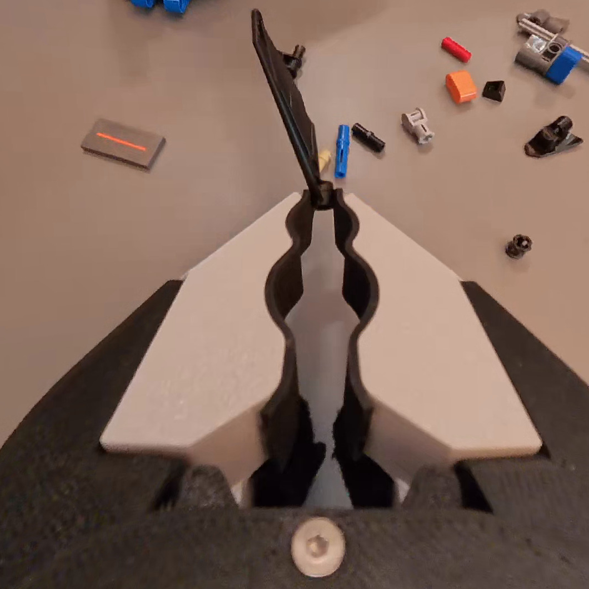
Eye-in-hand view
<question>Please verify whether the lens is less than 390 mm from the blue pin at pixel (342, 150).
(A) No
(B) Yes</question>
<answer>(B) Yes</answer>
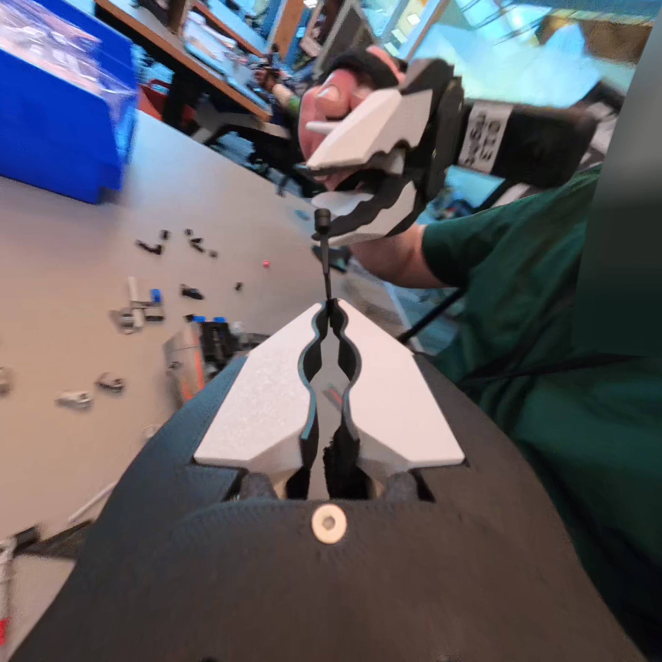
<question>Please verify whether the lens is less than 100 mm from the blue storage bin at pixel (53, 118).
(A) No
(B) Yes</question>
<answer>(A) No</answer>
